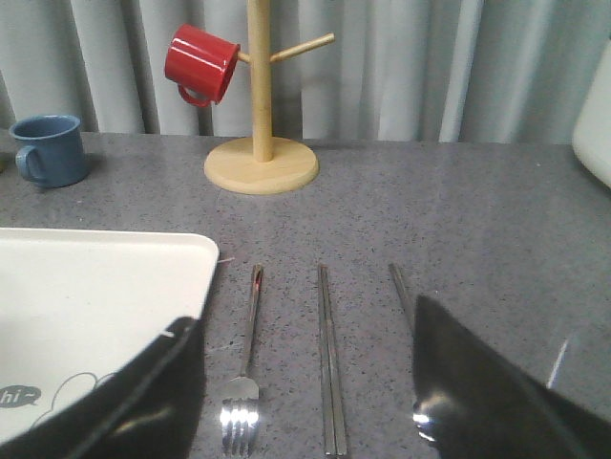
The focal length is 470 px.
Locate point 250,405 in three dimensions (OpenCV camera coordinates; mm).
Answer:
(-35, 127, 322)

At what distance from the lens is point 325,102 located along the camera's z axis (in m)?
0.678

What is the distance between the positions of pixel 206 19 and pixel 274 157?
219 millimetres

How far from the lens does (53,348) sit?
1.179ft

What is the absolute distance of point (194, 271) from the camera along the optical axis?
1.428 ft

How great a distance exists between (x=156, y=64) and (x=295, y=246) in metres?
0.380

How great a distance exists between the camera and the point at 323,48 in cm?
63.3

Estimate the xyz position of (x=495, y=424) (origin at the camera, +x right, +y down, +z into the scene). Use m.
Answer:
(0.030, 0.032, 0.074)

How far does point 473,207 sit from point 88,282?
1.354 ft

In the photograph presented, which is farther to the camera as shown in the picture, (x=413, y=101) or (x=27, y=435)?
(x=413, y=101)

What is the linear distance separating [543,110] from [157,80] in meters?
0.561

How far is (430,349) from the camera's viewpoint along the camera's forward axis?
0.344 ft

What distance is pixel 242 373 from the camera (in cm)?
34.3

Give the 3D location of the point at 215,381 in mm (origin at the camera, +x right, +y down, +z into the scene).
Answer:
(-63, 116, 338)

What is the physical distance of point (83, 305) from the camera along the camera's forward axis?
0.397 metres

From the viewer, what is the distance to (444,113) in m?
0.680

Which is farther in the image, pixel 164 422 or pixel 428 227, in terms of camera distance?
pixel 428 227

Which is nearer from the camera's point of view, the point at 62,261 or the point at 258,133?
the point at 62,261

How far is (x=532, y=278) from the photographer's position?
1.445 ft

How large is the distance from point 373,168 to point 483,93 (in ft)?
0.675

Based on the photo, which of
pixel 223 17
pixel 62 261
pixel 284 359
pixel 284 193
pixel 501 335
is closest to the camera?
pixel 284 359

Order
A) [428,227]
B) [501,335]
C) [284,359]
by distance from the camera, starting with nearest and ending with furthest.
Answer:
[284,359], [501,335], [428,227]

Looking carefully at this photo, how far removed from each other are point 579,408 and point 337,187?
50.9 cm
